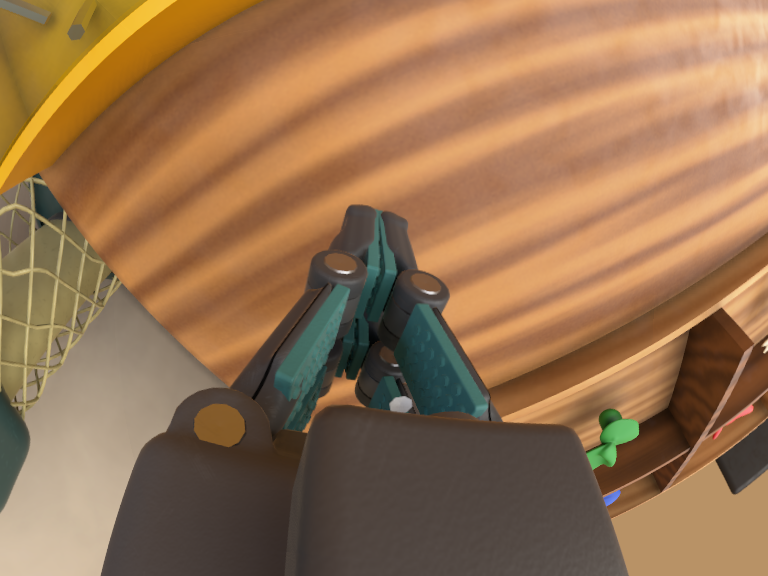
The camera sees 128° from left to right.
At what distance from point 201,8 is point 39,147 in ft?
0.403

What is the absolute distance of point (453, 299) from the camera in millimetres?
241

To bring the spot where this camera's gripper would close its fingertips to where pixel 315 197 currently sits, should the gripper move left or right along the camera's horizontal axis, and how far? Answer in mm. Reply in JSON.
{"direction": "left", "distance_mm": 31}

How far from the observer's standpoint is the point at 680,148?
17.2cm

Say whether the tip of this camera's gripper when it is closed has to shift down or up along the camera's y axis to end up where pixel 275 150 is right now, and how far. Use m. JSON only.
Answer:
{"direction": "up", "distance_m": 0.074}

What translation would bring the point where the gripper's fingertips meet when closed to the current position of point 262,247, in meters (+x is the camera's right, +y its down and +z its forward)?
(-0.069, -0.023, 0.074)

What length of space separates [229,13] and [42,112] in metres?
0.107

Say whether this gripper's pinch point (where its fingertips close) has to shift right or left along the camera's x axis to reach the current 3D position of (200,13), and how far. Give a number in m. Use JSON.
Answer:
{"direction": "left", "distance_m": 0.073}

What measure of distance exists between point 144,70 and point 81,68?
52 mm

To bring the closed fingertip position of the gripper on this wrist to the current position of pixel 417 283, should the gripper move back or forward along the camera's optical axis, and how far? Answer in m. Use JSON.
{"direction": "back", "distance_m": 0.041}

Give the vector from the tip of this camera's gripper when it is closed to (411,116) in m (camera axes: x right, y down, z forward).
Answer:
(0.024, -0.089, 0.033)

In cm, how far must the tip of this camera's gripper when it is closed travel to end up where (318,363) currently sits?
6.4

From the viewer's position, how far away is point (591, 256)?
225 mm

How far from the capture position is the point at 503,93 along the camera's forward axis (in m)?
0.161

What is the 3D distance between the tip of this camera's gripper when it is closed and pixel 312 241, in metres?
0.086

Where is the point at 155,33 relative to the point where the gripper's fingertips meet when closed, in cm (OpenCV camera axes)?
(-9.0, -10.7, -4.0)

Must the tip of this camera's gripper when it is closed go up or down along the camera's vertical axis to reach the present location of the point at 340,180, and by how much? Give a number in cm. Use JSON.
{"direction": "up", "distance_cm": 5.8}

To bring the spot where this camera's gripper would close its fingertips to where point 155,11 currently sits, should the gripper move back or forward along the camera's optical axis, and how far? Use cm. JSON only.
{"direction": "back", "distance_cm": 5.6}

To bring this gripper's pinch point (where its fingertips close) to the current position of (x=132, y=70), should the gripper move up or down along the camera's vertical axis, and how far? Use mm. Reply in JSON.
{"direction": "up", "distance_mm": 110}

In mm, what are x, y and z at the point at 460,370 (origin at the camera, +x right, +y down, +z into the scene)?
(17, 18, 73)
